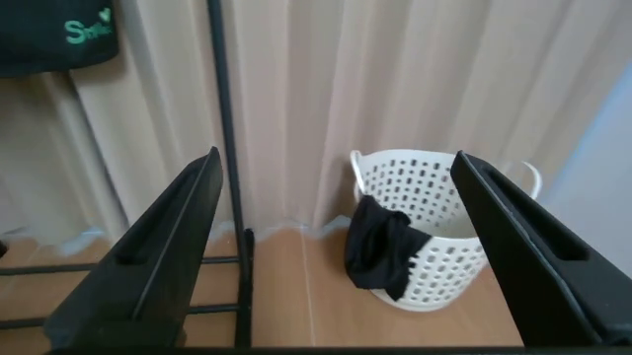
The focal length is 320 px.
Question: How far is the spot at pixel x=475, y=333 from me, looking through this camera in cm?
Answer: 87.0 centimetres

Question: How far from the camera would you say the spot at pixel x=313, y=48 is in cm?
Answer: 75.5 centimetres

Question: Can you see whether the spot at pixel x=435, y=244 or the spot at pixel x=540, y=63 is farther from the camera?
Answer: the spot at pixel x=540, y=63

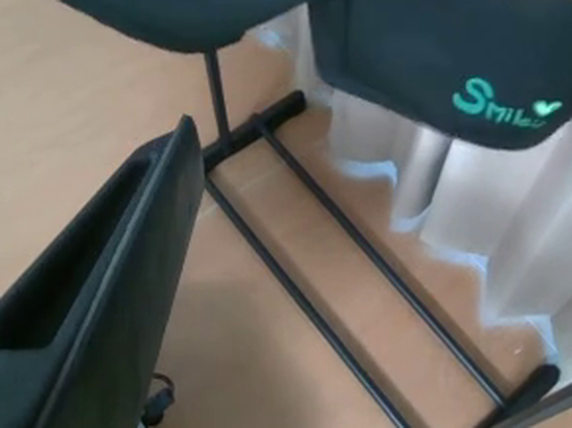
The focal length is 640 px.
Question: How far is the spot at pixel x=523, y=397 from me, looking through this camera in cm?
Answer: 112.5 centimetres

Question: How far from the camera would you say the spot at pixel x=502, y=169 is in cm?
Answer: 93.3 centimetres

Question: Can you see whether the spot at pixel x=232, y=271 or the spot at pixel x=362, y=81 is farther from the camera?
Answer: the spot at pixel x=232, y=271

